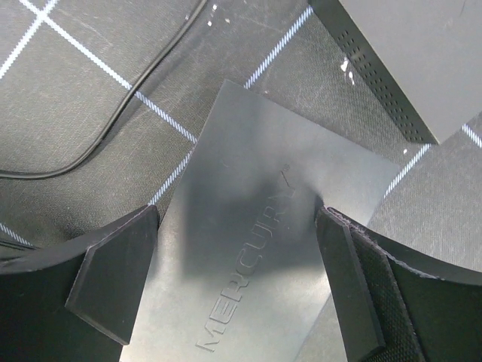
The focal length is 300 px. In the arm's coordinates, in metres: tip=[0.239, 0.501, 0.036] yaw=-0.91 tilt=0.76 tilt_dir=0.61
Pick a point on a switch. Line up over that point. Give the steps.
Switch: pixel (248, 256)
Where the gripper would land: (236, 216)
Gap right in the image ~ 0.006 m
Gap up in the image ~ -0.021 m
Image right, in the arm's axes = (cos(yaw), sin(yaw)) = (cos(-0.91), sin(-0.91)) = (0.614, -0.790)
Image up, in the arm's axes = (-sin(yaw), cos(yaw)) = (0.790, 0.614)
Move = gap right * image right + gap up * image up = 0.006 * (0.614, -0.790) + (-0.021) * (0.790, 0.614) = (-0.013, -0.018) m
Goal = tip + move = (0.239, 0.501) + (-0.013, -0.018) = (0.226, 0.483) m
Length of the move = sqrt((-0.013)**2 + (-0.018)**2) = 0.022 m
Already lined up (within 0.02 m)? 0.022 >= 0.02, so no
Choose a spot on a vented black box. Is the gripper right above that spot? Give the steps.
Vented black box: pixel (407, 68)
Where the gripper would land: (236, 216)
Gap right in the image ~ 0.083 m
Gap up in the image ~ 0.074 m
Image right, in the arm's axes = (cos(yaw), sin(yaw)) = (cos(-0.91), sin(-0.91)) = (0.614, -0.790)
Image up, in the arm's axes = (-sin(yaw), cos(yaw)) = (0.790, 0.614)
Move = gap right * image right + gap up * image up = 0.083 * (0.614, -0.790) + 0.074 * (0.790, 0.614) = (0.109, -0.020) m
Goal = tip + move = (0.239, 0.501) + (0.109, -0.020) = (0.348, 0.481) m
Length of the move = sqrt(0.109**2 + (-0.020)**2) = 0.111 m
Lined up (within 0.02 m)? 0.111 >= 0.02, so no
